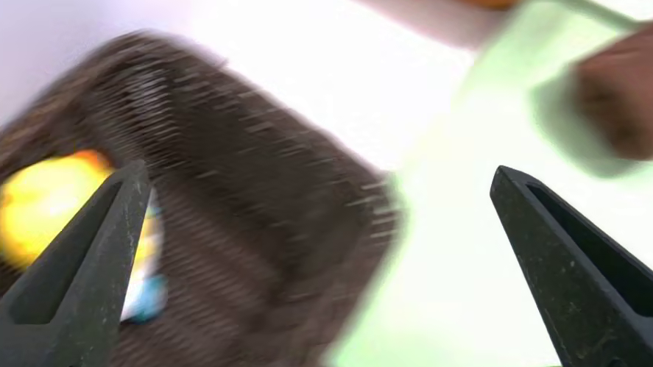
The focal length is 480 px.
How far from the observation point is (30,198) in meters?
0.200

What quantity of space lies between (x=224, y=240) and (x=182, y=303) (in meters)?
0.050

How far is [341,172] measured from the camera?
24.2 centimetres

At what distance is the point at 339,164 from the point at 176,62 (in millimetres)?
109

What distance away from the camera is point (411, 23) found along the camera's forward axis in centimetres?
42.5

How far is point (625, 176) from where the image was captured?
1.200 feet

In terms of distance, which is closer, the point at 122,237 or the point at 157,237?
the point at 122,237

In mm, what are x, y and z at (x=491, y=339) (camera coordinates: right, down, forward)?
(104, 99, 308)

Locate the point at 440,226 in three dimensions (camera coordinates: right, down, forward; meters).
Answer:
(0.079, 0.031, 0.340)

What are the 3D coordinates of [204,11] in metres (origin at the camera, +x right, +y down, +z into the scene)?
(-0.087, -0.122, 0.331)

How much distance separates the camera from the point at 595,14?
433 millimetres

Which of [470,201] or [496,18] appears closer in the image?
[470,201]

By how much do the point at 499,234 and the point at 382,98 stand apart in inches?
5.42

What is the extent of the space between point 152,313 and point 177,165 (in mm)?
104

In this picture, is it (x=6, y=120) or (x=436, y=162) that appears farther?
(x=436, y=162)

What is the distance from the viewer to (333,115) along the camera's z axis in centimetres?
38.1

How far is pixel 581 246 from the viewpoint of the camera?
100 millimetres

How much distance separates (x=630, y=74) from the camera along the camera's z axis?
1.104 ft

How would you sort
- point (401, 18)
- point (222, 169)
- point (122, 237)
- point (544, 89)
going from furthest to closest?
point (401, 18)
point (544, 89)
point (222, 169)
point (122, 237)

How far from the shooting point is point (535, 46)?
0.417 m

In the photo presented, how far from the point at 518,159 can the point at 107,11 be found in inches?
11.73

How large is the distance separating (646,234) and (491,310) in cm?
12.7

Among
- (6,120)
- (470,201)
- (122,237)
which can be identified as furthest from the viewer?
(470,201)
